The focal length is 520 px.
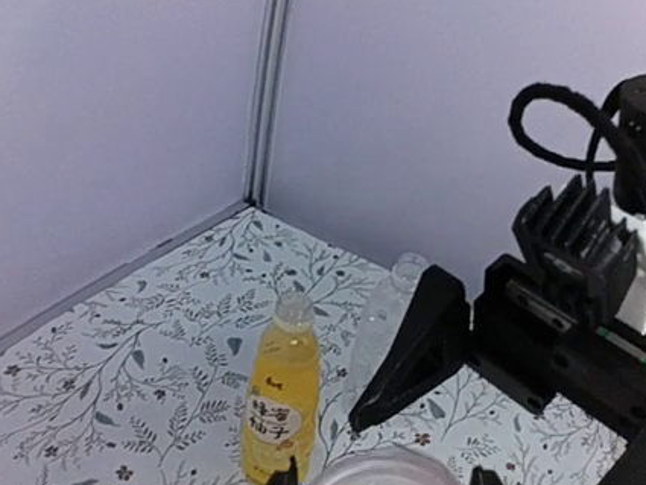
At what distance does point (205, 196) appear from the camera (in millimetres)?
847

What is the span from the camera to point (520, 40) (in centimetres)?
61.2

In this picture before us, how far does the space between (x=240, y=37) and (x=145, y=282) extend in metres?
0.391

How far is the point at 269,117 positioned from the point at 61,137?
402 mm

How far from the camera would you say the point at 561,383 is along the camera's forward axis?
0.702 ft

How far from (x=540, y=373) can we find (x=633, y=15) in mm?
532

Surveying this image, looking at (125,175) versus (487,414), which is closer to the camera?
(487,414)

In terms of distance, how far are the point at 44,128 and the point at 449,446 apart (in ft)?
1.879

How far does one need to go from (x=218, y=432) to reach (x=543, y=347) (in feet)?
1.278

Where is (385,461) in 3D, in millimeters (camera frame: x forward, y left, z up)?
(87, -11, -39)

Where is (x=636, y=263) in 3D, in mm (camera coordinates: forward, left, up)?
(146, -101, -7)

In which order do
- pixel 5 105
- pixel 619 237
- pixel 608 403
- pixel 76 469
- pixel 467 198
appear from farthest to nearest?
pixel 467 198
pixel 5 105
pixel 76 469
pixel 608 403
pixel 619 237

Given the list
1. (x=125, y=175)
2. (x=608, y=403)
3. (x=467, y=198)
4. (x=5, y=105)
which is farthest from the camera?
(x=467, y=198)

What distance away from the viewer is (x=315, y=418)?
1.369 feet

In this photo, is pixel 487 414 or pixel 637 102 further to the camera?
pixel 487 414

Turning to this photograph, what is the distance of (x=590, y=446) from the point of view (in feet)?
1.763

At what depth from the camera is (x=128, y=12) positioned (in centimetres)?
55.3

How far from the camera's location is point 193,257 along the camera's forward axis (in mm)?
753

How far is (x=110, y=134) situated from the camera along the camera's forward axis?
0.616 metres

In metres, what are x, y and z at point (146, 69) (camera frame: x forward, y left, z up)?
(0.620, 0.231, 0.220)

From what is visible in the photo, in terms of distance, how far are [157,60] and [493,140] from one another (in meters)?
0.470

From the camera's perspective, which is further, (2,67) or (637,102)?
(2,67)

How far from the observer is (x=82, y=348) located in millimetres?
569
